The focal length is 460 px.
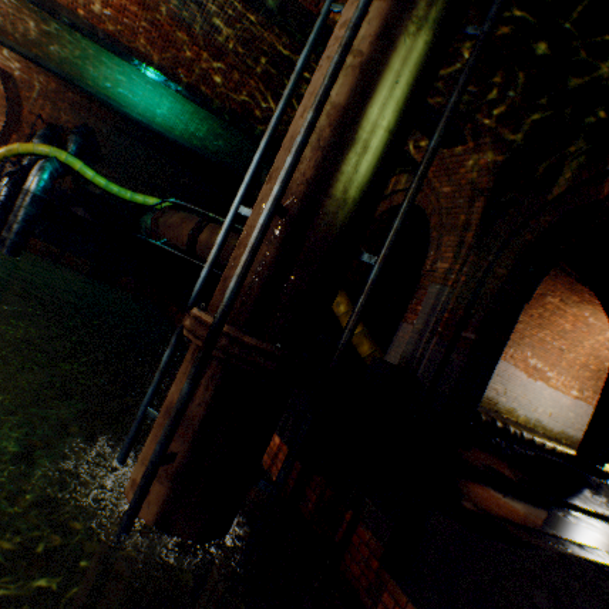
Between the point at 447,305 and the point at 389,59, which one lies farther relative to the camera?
the point at 447,305

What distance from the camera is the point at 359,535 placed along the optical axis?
176 inches

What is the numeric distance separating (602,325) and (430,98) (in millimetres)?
11817

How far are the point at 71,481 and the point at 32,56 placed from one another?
38.7ft

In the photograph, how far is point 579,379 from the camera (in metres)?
16.8

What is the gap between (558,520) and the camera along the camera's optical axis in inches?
242

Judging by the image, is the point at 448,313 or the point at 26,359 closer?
the point at 448,313

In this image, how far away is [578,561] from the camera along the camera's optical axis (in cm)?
261

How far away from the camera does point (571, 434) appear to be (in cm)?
1731

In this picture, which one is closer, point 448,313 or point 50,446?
point 448,313

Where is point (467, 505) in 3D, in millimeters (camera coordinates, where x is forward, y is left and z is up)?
(4819, -1686, -2095)

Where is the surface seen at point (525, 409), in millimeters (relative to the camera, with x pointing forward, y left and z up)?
(16122, -7631, -3617)

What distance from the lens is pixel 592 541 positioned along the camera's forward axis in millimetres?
5794

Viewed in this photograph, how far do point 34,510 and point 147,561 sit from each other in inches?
285

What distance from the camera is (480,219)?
7311 millimetres

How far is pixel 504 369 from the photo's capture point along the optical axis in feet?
50.4

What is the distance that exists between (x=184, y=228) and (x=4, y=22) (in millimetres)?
8070

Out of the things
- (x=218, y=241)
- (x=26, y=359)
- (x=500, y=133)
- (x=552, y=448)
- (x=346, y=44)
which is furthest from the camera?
(x=26, y=359)

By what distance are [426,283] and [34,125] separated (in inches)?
611

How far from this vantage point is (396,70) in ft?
12.1

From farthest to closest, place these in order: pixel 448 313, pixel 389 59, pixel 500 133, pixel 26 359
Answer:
pixel 26 359 → pixel 448 313 → pixel 500 133 → pixel 389 59

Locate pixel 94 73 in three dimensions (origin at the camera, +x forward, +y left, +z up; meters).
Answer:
(12.79, 6.03, 6.63)

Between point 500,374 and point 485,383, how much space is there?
29.2 ft
